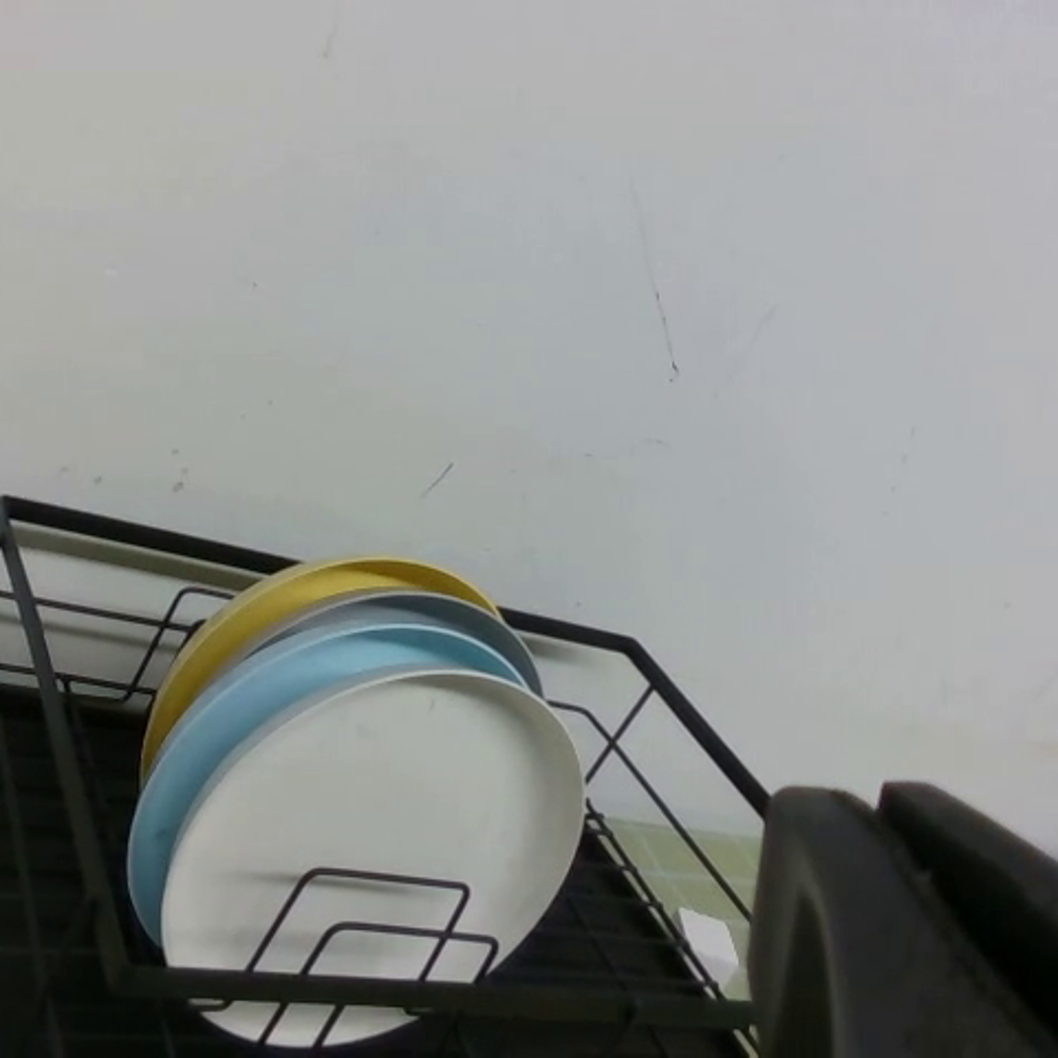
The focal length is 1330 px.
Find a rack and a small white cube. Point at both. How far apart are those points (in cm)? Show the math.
Rack: pixel (18, 750), depth ≈ 68.9 cm
Small white cube: pixel (710, 937), depth ≈ 85.4 cm
Gap across the image ≈ 42.6 cm
Depth gap = 85.4 − 68.9 = 16.5 cm
Total distance = √(gap across the image² + depth gap²) = √(42.6² + 16.5²) = 45.7 cm
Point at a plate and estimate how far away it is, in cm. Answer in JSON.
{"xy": [406, 772], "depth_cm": 59.9}
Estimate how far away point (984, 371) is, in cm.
84.6
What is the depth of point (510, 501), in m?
0.801
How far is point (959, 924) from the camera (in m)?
0.088
